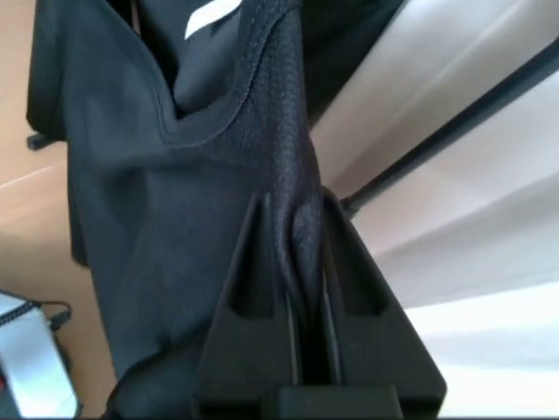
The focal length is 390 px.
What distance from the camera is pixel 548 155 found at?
0.520m

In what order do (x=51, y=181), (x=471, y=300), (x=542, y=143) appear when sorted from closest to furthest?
1. (x=542, y=143)
2. (x=471, y=300)
3. (x=51, y=181)

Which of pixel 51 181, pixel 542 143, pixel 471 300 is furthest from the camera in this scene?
pixel 51 181

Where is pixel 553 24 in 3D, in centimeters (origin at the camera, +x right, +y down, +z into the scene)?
(31.0, -20.9, 45.1)

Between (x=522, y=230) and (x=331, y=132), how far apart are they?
0.407 meters

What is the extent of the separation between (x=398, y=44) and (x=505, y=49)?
15.7 centimetres

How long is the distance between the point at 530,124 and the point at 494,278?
26.4cm

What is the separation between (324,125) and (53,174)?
0.842 meters

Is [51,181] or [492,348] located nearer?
[492,348]

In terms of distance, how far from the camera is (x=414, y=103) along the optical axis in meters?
0.650

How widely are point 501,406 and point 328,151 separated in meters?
0.613

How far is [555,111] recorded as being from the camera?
1.594 feet

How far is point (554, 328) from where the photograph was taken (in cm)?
59.9

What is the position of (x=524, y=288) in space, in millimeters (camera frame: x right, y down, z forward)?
(377, 120, 614)

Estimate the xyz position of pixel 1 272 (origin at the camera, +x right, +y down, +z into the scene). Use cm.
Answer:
(-73.6, 16.5, 100.0)

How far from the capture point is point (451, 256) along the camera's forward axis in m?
0.717

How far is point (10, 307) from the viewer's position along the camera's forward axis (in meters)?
0.826

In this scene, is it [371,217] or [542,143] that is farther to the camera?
[371,217]

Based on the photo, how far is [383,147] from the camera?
0.747m

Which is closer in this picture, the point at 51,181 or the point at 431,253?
the point at 431,253

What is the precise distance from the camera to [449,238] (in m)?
0.712

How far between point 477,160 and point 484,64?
0.453ft

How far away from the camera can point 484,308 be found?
2.279 feet
